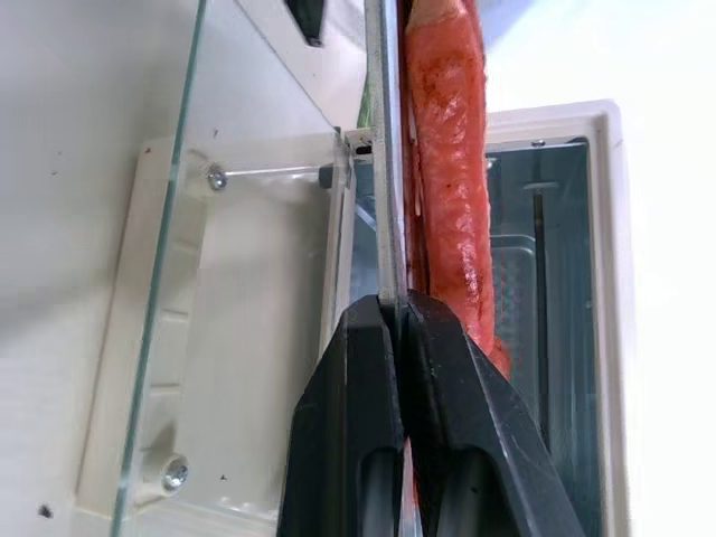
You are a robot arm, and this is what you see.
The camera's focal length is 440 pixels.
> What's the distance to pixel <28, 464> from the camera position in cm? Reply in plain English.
Roughly 15.0 cm from the viewpoint.
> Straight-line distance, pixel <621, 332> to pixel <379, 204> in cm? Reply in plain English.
Around 18.8 cm, point to point.
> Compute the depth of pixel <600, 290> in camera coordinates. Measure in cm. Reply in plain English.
Roughly 22.9 cm from the viewpoint.
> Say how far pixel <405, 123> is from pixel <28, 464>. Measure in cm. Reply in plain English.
It's about 16.8 cm.
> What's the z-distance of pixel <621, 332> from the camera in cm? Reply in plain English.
Pixel <621, 332> sits about 21.7 cm away.
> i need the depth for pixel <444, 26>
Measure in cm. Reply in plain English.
Close to 10.7 cm.
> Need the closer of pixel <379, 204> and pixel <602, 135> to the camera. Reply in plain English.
The nearer one is pixel <379, 204>.
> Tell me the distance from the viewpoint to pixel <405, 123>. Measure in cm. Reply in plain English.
Its depth is about 11.1 cm.
